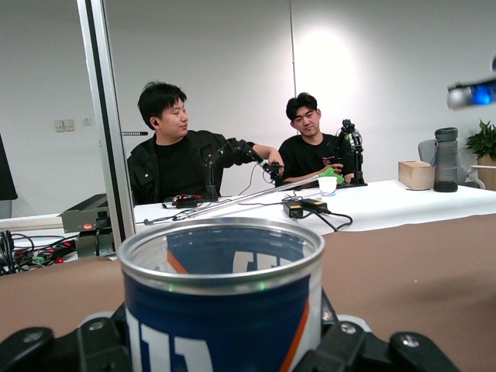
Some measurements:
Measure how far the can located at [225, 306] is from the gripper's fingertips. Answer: roughly 0.076m
